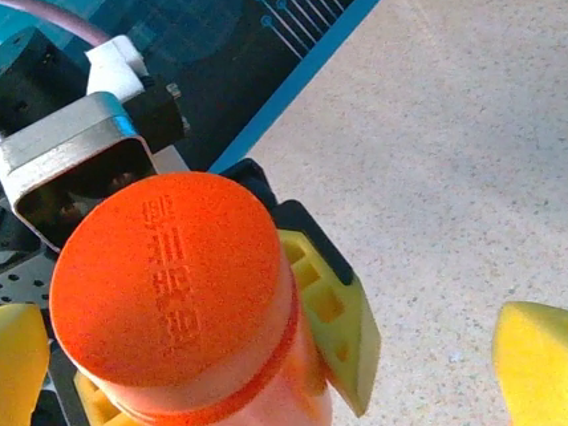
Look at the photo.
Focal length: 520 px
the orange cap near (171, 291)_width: 5 centimeters.
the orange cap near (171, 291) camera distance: 10 centimeters.
